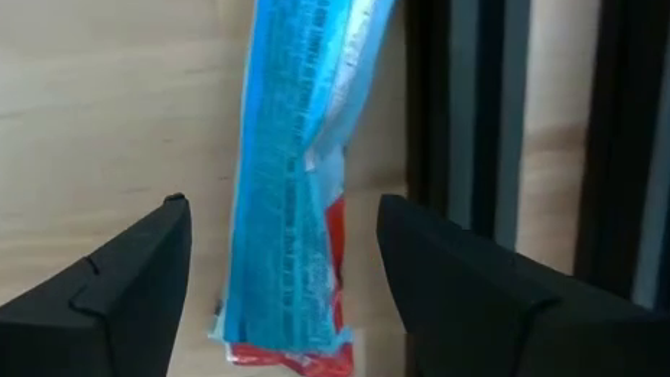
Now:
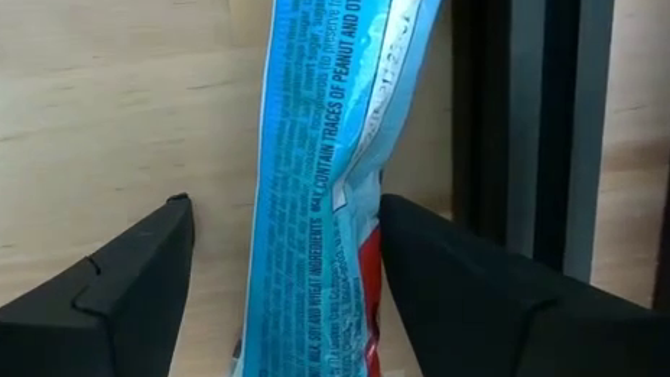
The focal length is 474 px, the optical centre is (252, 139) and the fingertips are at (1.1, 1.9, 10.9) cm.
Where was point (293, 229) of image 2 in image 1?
[271, 190]
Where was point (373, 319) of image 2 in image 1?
[337, 269]
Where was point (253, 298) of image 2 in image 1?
[235, 252]
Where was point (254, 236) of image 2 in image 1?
[237, 197]
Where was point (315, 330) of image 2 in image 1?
[289, 276]
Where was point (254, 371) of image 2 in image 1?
[235, 319]
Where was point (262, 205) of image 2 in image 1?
[244, 171]
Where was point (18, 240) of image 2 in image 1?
[19, 209]
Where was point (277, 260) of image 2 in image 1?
[257, 218]
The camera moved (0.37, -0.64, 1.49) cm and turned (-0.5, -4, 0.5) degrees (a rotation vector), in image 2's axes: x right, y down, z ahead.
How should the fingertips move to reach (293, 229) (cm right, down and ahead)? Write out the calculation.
In image 1: (271, 190)
Lens distortion: small
With the camera's turn undone = (271, 190) rotated by (0.5, 4, -0.5) degrees = (305, 186)
Disparity in y = 186 - 229 = -43 px
Pixels from centre = 186 - 139 = 47 px
Depth = (focal length * move down - pixels from centre * move ahead) / disparity = (474 * (-0.64) - 47 * 1.49) / (-43) = (-303.36 - 70.03) / (-43) = -373.39 / (-43) = 8.7 cm
Right of the camera = (x - centre x) * depth / focal length = (293 - 252) * 8.7 / 474 = 0.8 cm
Down from the camera = (y - centre y) * depth / focal length = (229 - 139) * 8.7 / 474 = 1.7 cm
From the fingertips = (right, down, depth) - fingertips = (0.8, 1.7, 8.7) - (1.1, 1.9, 10.9) = (-0.3, -0.2, -2.2) cm
Would closing now pinch that exact spot? yes
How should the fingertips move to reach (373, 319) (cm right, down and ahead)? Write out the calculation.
In image 1: (337, 269)
Lens distortion: small
With the camera's turn undone = (337, 269) rotated by (0.5, 4, -0.5) degrees = (373, 266)
Disparity in y = 266 - 319 = -53 px
Pixels from centre = 266 - 139 = 127 px
Depth = (focal length * move down - pixels from centre * move ahead) / disparity = (474 * (-0.64) - 127 * 1.49) / (-53) = (-303.36 - 189.23) / (-53) = -492.59 / (-53) = 9.3 cm
Right of the camera = (x - centre x) * depth / focal length = (373 - 252) * 9.3 / 474 = 2.4 cm
Down from the camera = (y - centre y) * depth / focal length = (319 - 139) * 9.3 / 474 = 3.5 cm
From the fingertips = (right, down, depth) - fingertips = (2.4, 3.5, 9.3) - (1.1, 1.9, 10.9) = (1.3, 1.6, -1.6) cm
Would closing now pinch that exact spot? maybe
